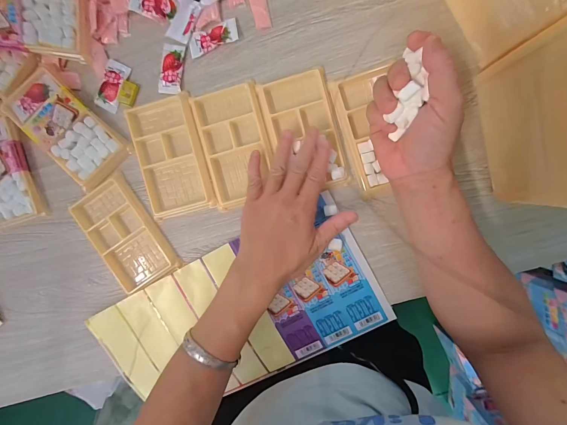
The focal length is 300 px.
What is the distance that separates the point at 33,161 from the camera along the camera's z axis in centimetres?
37.1

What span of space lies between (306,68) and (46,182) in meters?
0.351

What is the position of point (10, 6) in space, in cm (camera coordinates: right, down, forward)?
(-29.9, -22.6, 32.5)

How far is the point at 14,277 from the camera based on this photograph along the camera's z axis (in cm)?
37.9

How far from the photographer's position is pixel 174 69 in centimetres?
35.0

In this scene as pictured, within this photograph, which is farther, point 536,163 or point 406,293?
point 406,293

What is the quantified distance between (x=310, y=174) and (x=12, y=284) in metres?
0.404

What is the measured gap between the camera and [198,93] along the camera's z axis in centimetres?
35.4

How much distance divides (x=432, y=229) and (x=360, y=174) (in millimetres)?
98

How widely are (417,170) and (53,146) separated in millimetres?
397

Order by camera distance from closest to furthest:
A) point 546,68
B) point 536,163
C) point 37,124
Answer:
point 546,68 → point 536,163 → point 37,124

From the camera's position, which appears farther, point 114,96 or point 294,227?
point 114,96

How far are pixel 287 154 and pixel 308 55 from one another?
0.408ft

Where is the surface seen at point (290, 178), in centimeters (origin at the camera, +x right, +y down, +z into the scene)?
(0.8, -3.5, 31.0)

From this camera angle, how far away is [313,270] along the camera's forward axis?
350 mm

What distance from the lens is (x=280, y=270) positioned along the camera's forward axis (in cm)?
29.0

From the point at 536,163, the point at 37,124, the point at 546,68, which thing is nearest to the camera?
the point at 546,68

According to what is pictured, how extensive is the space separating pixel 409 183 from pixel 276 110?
0.567ft

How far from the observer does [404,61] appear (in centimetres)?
25.6

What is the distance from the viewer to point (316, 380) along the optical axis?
13.25 inches

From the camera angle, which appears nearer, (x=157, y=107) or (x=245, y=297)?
(x=245, y=297)

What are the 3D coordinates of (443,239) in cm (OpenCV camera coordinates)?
(15.1, 2.5, 28.0)

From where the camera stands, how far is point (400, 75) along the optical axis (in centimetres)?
24.7
